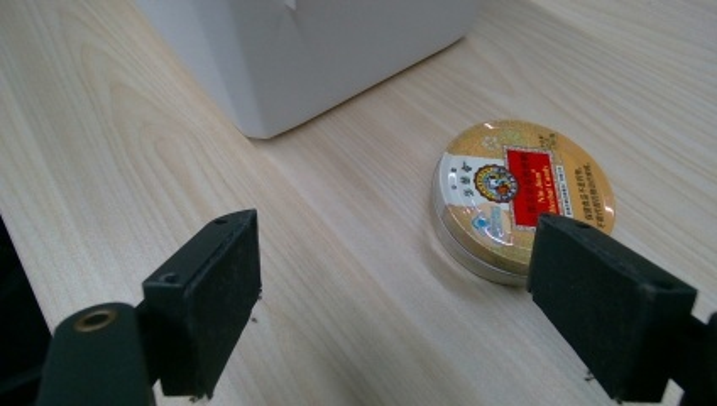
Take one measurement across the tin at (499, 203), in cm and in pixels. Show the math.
Physical size ≈ 7.3 cm
Edges: (439, 240), (586, 152)
Size in pixels = √((586 − 439)² + (240 − 152)²) = 171 px
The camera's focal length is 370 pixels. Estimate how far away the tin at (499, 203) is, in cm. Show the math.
Depth = focal length × physical size / size in pixels = 370 × 7.3 / 171 = 15.8 cm
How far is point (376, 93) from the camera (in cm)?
20.5
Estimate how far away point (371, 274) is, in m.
0.152
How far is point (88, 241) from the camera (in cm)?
15.4
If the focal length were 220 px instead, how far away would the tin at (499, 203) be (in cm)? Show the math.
Depth = focal length × physical size / size in pixels = 220 × 7.3 / 171 = 9.4 cm
